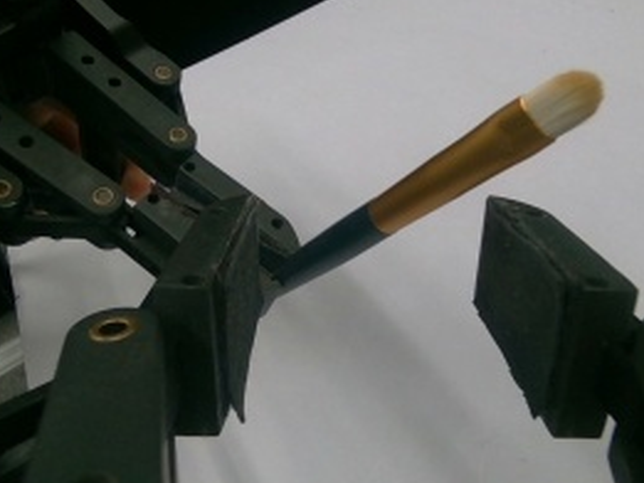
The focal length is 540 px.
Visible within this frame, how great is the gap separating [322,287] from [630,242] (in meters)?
0.13

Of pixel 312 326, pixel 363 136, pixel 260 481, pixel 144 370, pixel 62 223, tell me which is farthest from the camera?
pixel 363 136

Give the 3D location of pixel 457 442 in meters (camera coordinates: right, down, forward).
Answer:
(0.045, 0.067, 0.179)

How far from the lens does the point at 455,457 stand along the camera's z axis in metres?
0.18

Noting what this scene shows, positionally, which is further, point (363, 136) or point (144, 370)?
point (363, 136)

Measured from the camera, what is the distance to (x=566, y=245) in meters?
0.08

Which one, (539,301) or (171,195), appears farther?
(171,195)

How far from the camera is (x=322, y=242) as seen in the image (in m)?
0.11

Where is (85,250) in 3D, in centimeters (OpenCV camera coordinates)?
(-13.9, 0.5, 31.6)

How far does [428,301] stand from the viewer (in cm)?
22.4

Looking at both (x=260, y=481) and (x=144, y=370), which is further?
(x=260, y=481)

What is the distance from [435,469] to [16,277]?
261 millimetres

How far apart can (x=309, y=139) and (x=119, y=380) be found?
11.57 inches

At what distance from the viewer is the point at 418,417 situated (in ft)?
0.62

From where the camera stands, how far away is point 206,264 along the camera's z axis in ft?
0.24

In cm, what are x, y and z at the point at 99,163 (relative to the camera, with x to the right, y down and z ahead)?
(-7.3, -2.5, 17.5)

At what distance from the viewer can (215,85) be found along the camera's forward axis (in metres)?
0.44

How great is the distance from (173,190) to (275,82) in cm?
29.7

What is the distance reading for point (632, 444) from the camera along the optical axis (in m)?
0.07

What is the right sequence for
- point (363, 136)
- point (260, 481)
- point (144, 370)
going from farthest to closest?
1. point (363, 136)
2. point (260, 481)
3. point (144, 370)

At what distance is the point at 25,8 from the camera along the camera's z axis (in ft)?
0.47

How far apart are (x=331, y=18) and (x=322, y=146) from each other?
210 mm

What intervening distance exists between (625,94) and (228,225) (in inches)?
11.14
